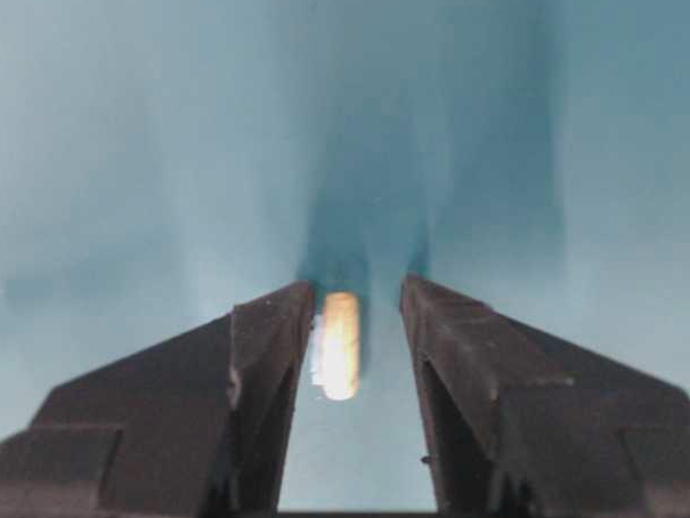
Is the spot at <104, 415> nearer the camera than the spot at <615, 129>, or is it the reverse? the spot at <104, 415>
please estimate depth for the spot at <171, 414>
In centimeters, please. 8.4 cm
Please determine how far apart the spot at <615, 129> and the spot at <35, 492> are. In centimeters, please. 12.3 cm
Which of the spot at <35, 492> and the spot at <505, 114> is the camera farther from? the spot at <505, 114>
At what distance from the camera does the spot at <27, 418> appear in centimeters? 17.3 cm
